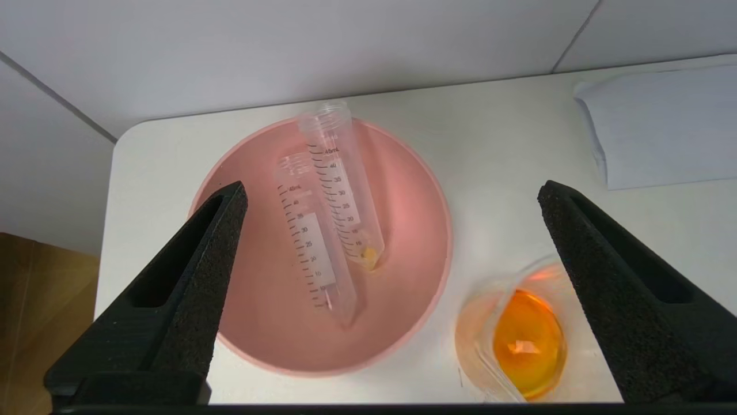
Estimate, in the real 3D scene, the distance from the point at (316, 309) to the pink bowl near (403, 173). 11.1cm.
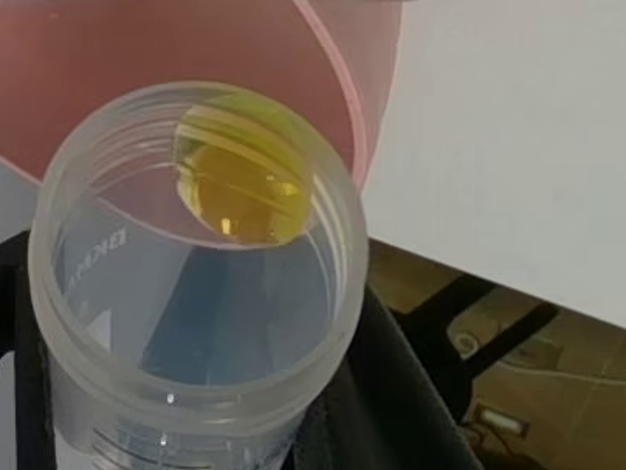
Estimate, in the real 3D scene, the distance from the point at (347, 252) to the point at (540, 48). 18.8cm.
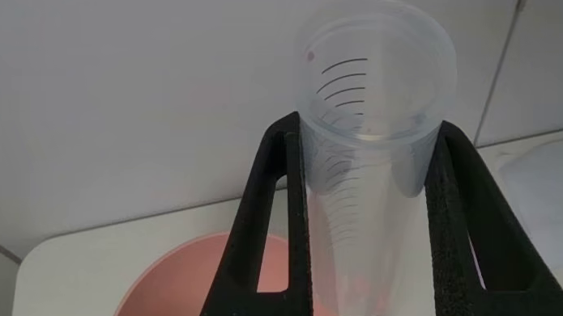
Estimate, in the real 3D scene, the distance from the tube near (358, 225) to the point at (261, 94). 22.1cm.
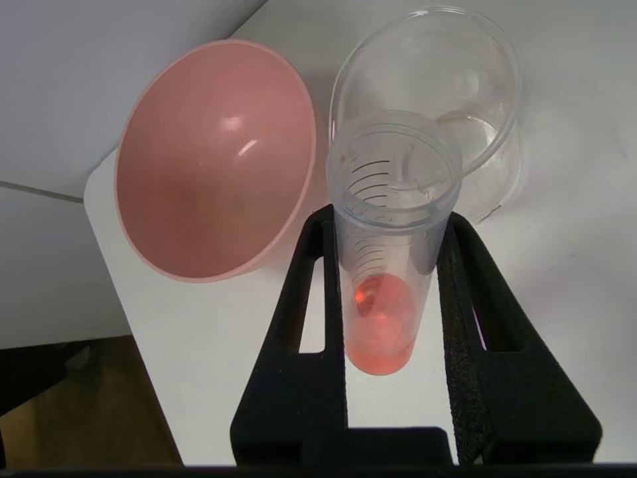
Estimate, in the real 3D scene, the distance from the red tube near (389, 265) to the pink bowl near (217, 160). 24.6cm.
